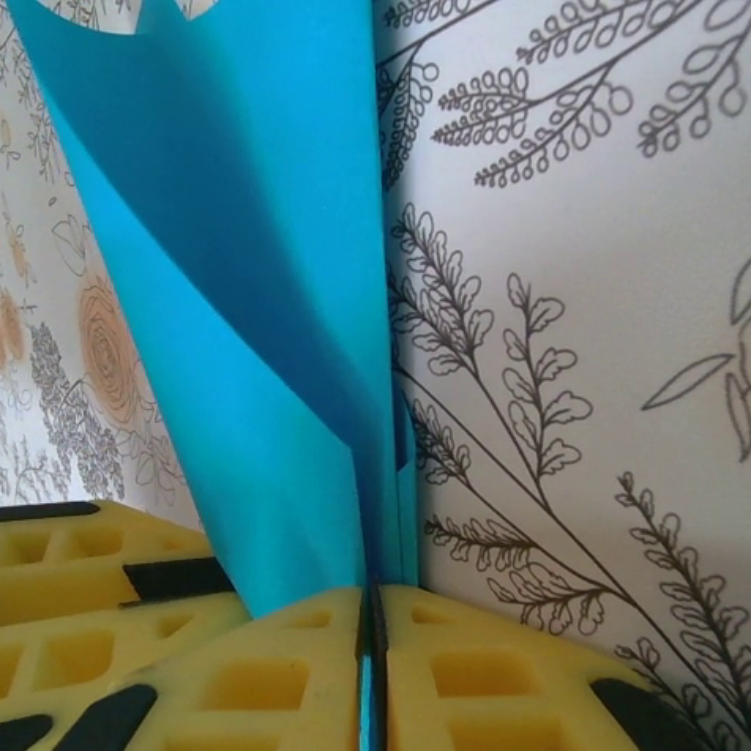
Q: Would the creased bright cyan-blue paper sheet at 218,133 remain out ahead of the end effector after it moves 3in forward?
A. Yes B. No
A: B. No
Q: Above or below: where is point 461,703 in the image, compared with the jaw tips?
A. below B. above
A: A. below
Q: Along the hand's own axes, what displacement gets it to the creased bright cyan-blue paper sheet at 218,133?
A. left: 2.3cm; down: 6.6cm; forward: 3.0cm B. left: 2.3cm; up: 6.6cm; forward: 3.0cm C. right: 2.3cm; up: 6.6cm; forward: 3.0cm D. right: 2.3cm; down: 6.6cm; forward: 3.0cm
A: B. left: 2.3cm; up: 6.6cm; forward: 3.0cm
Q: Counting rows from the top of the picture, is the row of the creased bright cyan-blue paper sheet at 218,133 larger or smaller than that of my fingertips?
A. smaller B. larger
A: A. smaller
